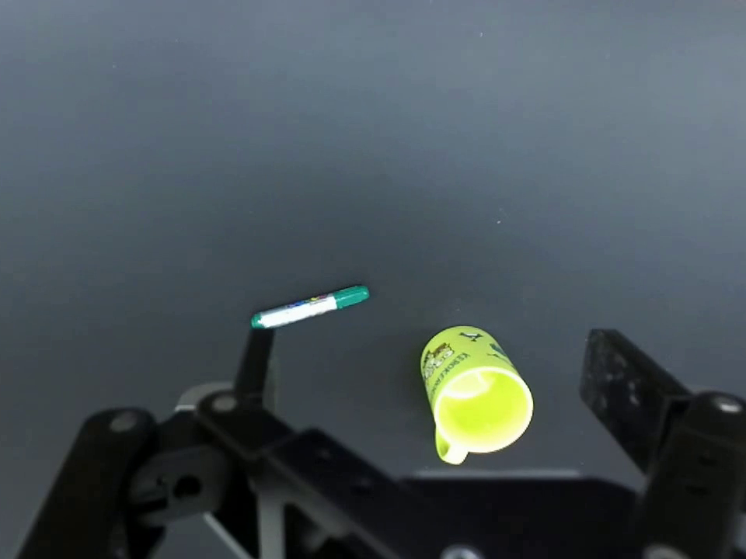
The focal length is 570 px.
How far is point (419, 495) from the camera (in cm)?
8.1
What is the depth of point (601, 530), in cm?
8.5
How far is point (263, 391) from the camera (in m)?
0.127
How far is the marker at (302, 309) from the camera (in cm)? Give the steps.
Actual size: about 12.0 cm
Edges: (252, 324), (368, 291)
Size in pixels = sqrt((368 - 252)^2 + (324 - 291)^2) = 121 px
Depth = focal length * actual size / size in pixels = 570 * 12.0 / 121 = 56.5 cm
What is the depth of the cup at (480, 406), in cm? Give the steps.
Actual size: about 12.0 cm
Edges: (465, 326), (489, 451)
Size in pixels = sqrt((489 - 465)^2 + (451 - 326)^2) = 127 px
Depth = focal length * actual size / size in pixels = 570 * 12.0 / 127 = 53.9 cm
